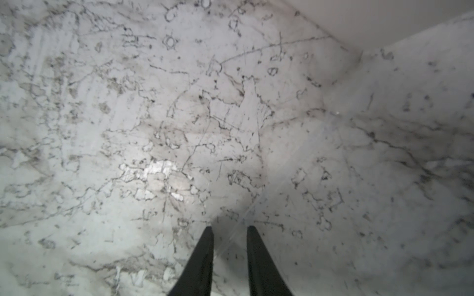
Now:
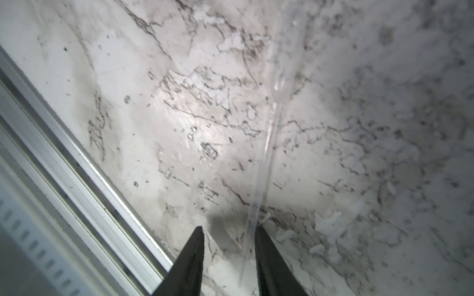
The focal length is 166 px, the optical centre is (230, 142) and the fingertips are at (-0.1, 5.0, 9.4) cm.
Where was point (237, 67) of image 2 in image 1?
[31, 173]
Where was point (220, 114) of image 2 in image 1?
[39, 211]
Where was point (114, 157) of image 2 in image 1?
out of view
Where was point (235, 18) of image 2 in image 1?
[12, 143]
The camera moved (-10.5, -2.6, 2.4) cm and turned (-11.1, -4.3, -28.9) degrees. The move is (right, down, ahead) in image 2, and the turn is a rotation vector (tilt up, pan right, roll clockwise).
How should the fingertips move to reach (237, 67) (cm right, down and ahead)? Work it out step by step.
In image 1: (31, 173)
Lens distortion: small
Without the rotation = (31, 173) rotated by (11.1, 4.3, 28.9) degrees = (69, 48)
Shift in x = 69 − 237 = -168 px
Pixels from centre = 69 − 230 = -161 px
Depth = (focal length × move right − pixels from centre × move ahead) / shift = (166 × (-10.5) − (-161) × 2.4) / (-168) = (-1743 − (-386.4)) / (-168) = -1356.6 / (-168) = 8.1 cm
Right of the camera ≈ 0.4 cm
Down from the camera ≈ -3.4 cm
From the fingertips = (right, down, depth) − fingertips = (0.4, -3.4, 8.1) − (-0.1, 5.0, 9.4) = (0.5, -8.4, -1.3) cm
Between the fingers? no
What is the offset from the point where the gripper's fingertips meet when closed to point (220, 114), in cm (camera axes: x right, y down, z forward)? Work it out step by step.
In image 1: (39, 211)
Lens distortion: small
Without the rotation = (39, 211) rotated by (11.1, 4.3, 28.9) degrees = (65, 86)
Shift in x = 65 − 220 = -155 px
Pixels from centre = 65 − 230 = -165 px
Depth = (focal length × move right − pixels from centre × move ahead) / shift = (166 × (-10.5) − (-165) × 2.4) / (-155) = (-1743 − (-396)) / (-155) = -1347 / (-155) = 8.7 cm
Right of the camera = (x − centre x) × depth / focal length = (220 − 230) × 8.7 / 166 = -0.5 cm
Down from the camera = (y − centre y) × depth / focal length = (114 − 142) × 8.7 / 166 = -1.5 cm
From the fingertips = (right, down, depth) − fingertips = (-0.5, -1.5, 8.7) − (-0.1, 5.0, 9.4) = (-0.4, -6.5, -0.7) cm
Between the fingers? no
